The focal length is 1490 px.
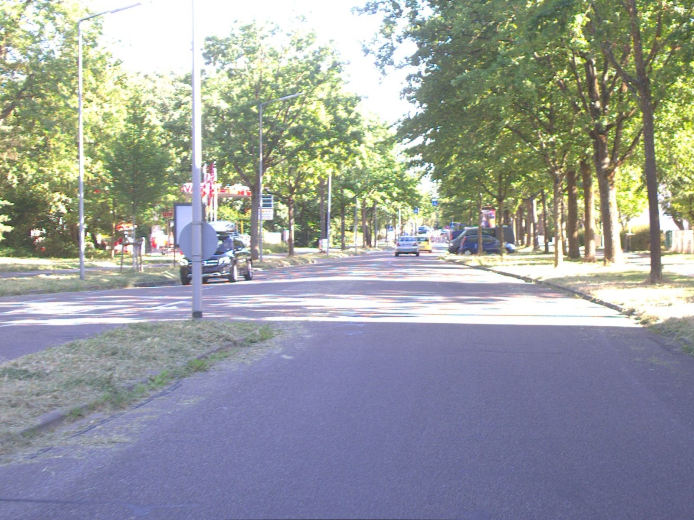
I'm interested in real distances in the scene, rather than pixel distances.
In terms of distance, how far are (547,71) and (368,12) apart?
24.1 feet

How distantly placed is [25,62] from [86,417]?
5218 centimetres

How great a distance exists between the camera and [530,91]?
54.1 metres

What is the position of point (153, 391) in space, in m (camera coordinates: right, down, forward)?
(-1.79, 1.21, 13.69)

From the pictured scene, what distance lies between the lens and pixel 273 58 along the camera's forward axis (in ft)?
258

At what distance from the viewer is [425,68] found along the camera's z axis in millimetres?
52918

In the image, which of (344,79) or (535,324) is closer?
(535,324)

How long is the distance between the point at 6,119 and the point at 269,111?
67.7ft

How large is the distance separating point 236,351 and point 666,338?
22.3ft

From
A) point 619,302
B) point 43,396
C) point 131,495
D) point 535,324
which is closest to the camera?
point 131,495

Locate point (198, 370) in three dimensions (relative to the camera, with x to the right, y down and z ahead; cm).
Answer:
(-155, 115, 1551)

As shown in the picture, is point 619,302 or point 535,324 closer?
point 535,324

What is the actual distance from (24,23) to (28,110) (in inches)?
256

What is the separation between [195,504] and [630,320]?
18.2 metres

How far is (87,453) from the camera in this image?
10096 millimetres

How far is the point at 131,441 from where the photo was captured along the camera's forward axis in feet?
35.1

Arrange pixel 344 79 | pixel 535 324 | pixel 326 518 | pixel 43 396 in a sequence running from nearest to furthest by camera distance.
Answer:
1. pixel 326 518
2. pixel 43 396
3. pixel 535 324
4. pixel 344 79

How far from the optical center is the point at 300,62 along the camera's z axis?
7838 cm

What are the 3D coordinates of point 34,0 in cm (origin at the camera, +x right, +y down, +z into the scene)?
(-1254, -1034, 5939)

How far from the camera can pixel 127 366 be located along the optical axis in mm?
15080

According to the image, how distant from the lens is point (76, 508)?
8.18 m

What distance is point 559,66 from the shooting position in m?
50.8

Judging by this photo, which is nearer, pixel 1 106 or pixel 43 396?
pixel 43 396
